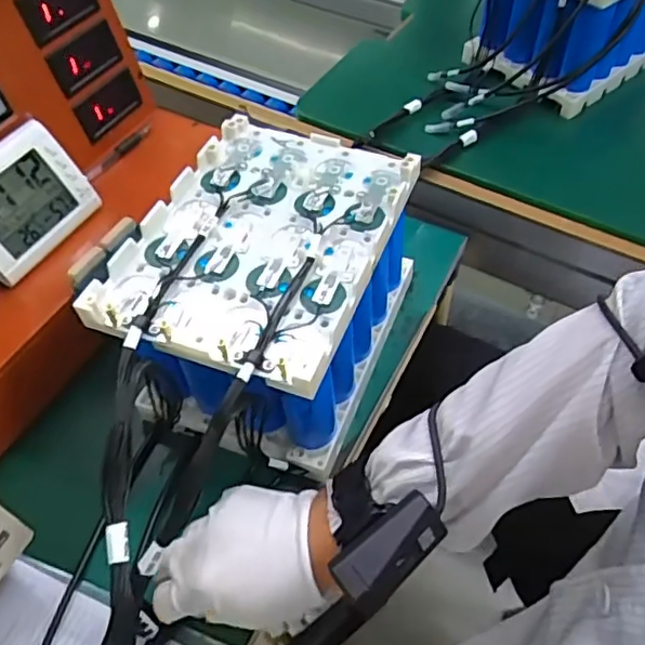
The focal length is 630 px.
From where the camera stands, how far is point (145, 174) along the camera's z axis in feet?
2.119

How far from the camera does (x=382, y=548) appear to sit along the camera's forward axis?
36.4 cm

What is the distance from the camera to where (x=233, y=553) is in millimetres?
411

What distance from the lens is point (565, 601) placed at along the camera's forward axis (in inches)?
17.19

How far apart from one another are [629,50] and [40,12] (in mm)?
679

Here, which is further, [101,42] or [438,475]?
[101,42]

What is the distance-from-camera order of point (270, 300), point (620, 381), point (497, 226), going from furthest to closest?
1. point (497, 226)
2. point (270, 300)
3. point (620, 381)

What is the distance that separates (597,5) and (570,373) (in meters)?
0.499

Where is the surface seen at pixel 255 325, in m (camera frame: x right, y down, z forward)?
(-0.045, 0.002, 0.435)

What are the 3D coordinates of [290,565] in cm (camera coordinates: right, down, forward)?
(-1.9, 15.2, 40.7)

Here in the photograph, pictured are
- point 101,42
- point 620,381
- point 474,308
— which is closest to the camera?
point 620,381

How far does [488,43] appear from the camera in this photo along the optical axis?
2.621ft

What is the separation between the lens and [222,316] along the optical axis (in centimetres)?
44.2

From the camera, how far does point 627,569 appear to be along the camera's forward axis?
14.96 inches

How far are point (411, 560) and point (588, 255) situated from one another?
42.2 centimetres

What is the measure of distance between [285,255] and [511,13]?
500 mm

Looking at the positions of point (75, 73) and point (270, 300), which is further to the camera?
point (75, 73)

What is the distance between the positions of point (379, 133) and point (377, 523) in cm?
47.9

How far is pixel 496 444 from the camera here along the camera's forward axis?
0.375 metres

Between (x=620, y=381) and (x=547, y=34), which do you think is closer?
(x=620, y=381)

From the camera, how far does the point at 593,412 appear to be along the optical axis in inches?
14.00

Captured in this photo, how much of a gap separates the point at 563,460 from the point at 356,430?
0.227 metres

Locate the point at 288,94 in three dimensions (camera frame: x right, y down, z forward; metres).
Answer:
(-0.074, -0.500, 1.374)
